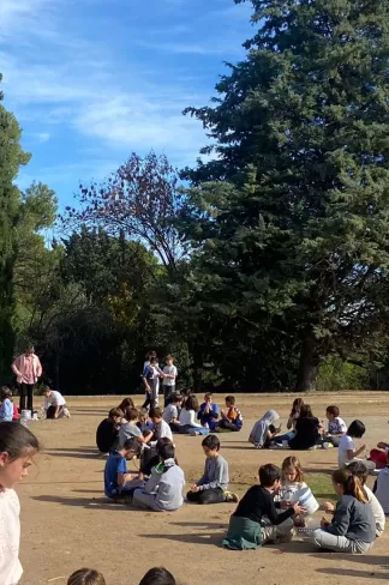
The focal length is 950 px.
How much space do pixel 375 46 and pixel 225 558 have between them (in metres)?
21.3

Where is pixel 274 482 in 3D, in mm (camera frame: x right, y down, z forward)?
(840, 2003, 9917)

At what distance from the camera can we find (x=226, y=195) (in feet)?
88.0

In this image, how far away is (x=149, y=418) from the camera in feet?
52.2

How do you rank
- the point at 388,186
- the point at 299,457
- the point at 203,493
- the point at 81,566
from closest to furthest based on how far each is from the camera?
the point at 81,566
the point at 203,493
the point at 299,457
the point at 388,186

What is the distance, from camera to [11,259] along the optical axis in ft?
98.3

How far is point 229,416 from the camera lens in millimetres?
19817

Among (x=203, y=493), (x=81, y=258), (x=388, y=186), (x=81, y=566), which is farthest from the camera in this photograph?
(x=81, y=258)

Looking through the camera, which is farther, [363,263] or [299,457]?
[363,263]

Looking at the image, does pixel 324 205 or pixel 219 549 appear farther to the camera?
pixel 324 205

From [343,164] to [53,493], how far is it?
15.8 m

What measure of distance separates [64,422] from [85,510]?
8900mm

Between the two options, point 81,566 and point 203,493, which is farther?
point 203,493

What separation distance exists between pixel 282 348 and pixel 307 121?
697cm

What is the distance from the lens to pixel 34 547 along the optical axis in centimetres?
951

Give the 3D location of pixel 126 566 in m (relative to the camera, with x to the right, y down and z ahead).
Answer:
(-0.64, 2.56, 8.79)

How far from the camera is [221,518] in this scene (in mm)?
11200

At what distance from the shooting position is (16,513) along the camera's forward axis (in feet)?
13.8

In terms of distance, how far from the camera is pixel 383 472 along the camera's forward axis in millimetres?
11485

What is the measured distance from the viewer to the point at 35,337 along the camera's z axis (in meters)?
31.9

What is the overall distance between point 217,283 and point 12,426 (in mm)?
21896

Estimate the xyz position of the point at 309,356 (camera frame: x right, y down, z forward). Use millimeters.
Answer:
(3438, 1927, 28446)

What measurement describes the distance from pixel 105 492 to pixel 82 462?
302 centimetres
